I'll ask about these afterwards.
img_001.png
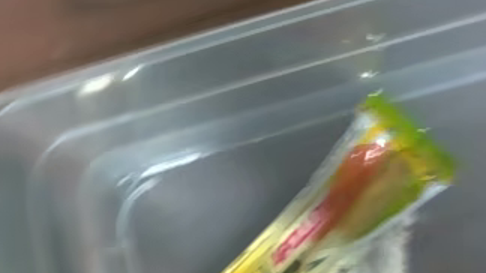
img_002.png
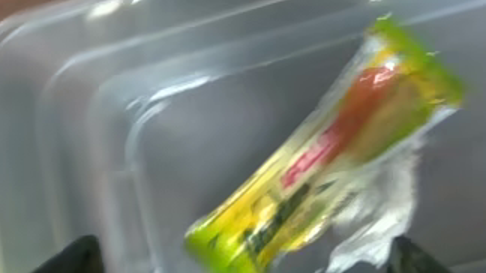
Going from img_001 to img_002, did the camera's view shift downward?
yes
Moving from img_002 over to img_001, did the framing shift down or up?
up
